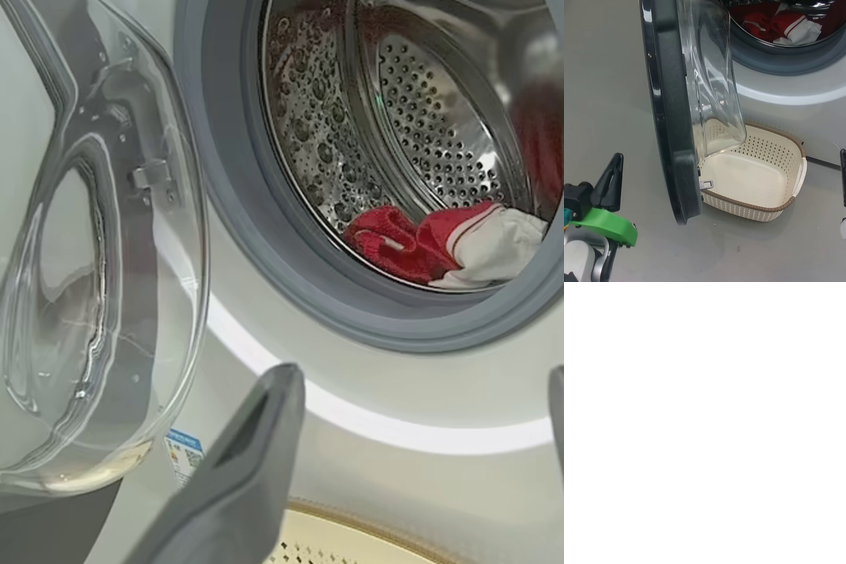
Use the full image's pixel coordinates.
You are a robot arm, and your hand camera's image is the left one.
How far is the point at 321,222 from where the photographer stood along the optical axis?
0.544 meters

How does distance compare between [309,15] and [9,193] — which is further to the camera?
[309,15]

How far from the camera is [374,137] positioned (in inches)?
29.02

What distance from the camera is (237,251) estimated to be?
1.687 ft

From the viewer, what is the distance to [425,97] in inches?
28.64

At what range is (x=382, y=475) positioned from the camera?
0.491 m

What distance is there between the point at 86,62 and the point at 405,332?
256 mm

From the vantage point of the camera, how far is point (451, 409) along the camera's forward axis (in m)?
0.439

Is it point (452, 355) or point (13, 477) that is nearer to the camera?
point (13, 477)

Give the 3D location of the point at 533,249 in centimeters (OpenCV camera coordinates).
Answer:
(18.4, -2.5, 44.5)

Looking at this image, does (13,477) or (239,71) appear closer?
(13,477)

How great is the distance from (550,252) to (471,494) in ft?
0.654

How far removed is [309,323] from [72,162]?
0.249 m

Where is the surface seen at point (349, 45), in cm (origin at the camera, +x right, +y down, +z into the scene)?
(7.6, -26.2, 71.1)

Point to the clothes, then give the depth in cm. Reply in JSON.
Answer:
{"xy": [439, 244], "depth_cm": 49.2}

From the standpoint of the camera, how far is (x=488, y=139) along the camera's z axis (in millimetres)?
690

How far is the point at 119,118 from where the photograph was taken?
316mm

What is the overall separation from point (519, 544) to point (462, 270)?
0.211 metres
